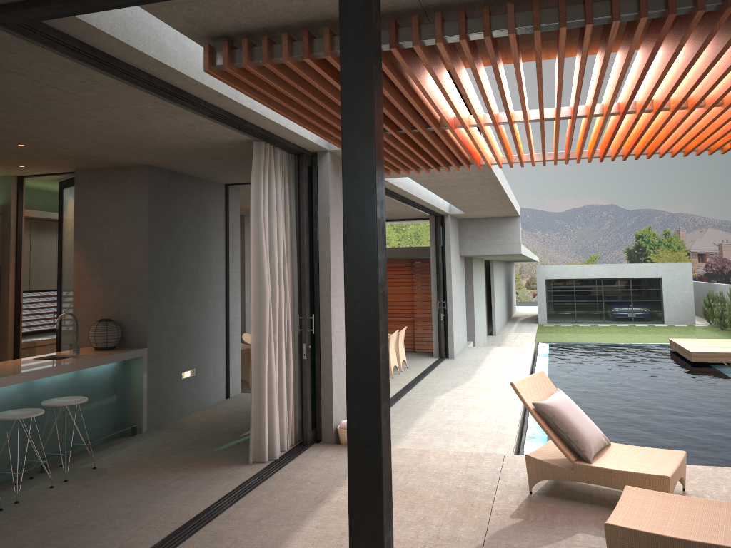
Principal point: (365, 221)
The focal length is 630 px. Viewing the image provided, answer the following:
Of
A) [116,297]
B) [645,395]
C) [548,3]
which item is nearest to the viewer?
[548,3]

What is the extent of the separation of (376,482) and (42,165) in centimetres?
630

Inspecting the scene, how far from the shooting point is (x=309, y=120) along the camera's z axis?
14.5 feet

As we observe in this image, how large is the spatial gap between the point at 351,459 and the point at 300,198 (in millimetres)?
4432

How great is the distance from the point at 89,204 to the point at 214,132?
2.61 m

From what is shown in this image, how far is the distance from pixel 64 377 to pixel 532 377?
4324 mm

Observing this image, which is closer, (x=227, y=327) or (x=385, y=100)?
(x=385, y=100)

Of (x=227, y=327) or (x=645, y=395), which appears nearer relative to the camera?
(x=227, y=327)

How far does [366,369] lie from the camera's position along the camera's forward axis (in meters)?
2.13

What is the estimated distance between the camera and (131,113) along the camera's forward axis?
4.89 m

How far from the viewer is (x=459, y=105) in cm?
435

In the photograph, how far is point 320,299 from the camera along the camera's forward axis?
21.1 feet

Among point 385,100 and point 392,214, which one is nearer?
point 385,100

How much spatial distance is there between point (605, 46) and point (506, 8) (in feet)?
1.76

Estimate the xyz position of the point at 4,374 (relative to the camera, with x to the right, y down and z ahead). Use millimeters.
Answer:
(-3000, 1280, 5245)

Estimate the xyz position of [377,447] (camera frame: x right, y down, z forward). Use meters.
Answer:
(0.04, 0.76, 2.11)

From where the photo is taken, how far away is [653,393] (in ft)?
32.6

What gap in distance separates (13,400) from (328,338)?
9.31 ft

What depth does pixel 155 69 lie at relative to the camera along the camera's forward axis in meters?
3.85

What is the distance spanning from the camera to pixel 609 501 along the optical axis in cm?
461

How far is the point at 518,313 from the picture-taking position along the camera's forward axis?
37159 millimetres

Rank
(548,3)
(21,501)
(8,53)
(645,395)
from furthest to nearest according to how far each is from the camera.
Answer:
(645,395), (21,501), (8,53), (548,3)

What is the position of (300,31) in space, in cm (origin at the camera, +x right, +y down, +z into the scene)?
(-34, -99, 328)
